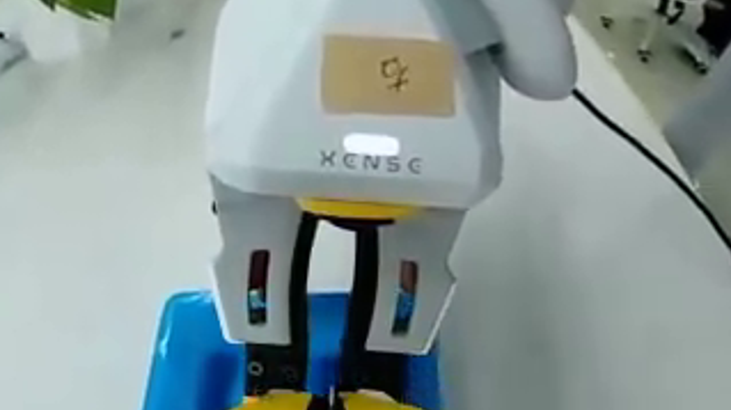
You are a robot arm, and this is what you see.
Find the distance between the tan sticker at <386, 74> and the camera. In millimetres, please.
From the lens, the tan sticker at <386, 74> is about 87 millimetres away.
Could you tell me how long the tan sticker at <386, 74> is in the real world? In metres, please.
A ruler laid along the tan sticker at <386, 74> would read about 0.025 metres.
